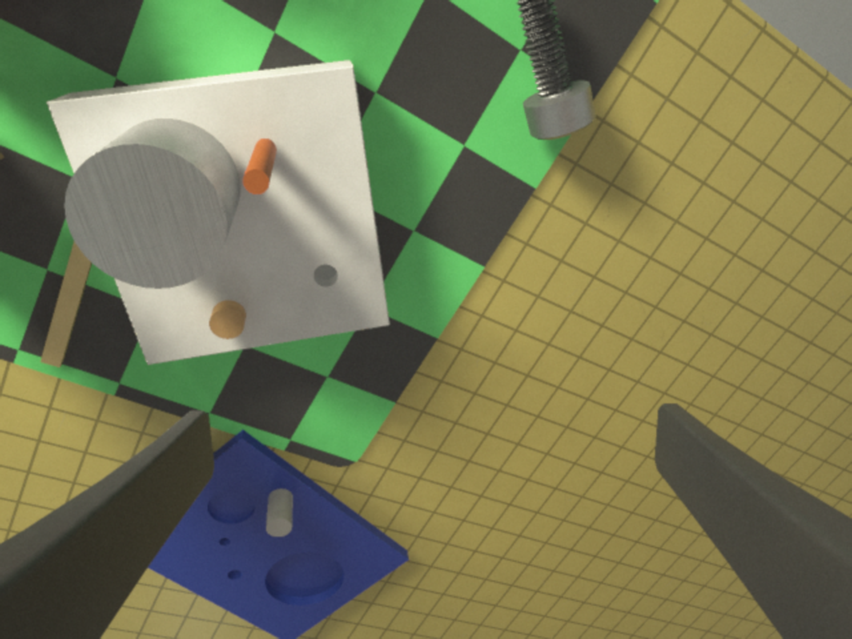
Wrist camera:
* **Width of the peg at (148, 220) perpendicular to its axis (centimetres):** 5.3 centimetres
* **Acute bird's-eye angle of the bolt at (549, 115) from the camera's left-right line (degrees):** 71 deg
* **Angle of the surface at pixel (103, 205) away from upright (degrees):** 90 deg
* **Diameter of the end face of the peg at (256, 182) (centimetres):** 0.9 centimetres
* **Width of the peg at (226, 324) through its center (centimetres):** 1.6 centimetres
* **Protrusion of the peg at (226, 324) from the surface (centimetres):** 1.0 centimetres
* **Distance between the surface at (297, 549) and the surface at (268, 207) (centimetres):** 23.4 centimetres
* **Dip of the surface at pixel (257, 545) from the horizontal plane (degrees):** 0 deg
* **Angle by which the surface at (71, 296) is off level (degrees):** 1 deg
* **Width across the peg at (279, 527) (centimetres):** 1.4 centimetres
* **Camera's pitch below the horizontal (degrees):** 60 deg
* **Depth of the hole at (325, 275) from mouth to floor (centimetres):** 0.8 centimetres
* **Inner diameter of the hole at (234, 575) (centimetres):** 0.9 centimetres
